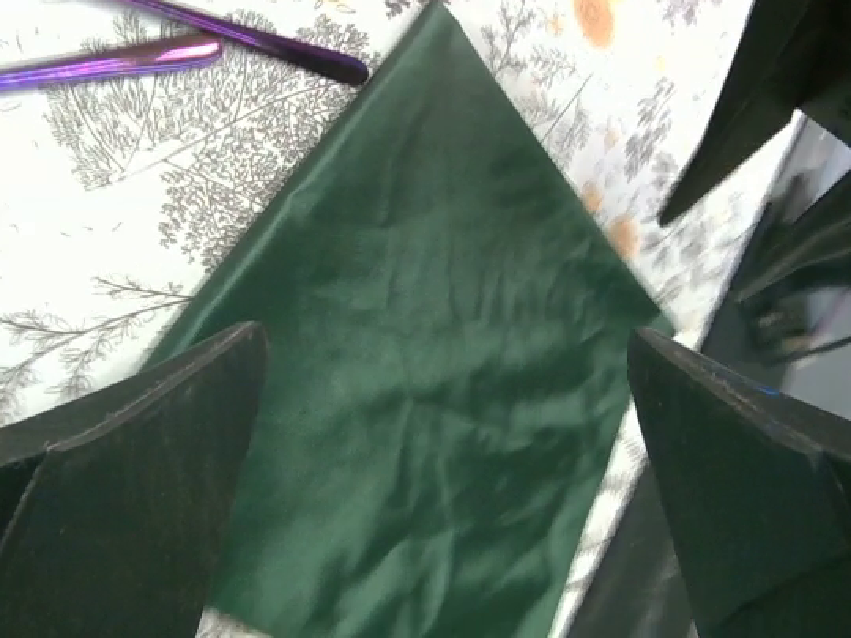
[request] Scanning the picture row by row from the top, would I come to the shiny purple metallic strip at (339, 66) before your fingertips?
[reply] Yes.
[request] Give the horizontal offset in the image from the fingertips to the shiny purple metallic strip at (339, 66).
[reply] Something like 44 millimeters left.
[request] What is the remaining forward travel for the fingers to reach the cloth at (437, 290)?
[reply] 84 millimeters ahead.
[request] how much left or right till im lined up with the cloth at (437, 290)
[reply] Just about 5 millimeters left.
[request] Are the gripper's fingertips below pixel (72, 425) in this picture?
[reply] No.
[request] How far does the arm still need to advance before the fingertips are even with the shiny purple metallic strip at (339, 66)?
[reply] Approx. 136 millimeters.
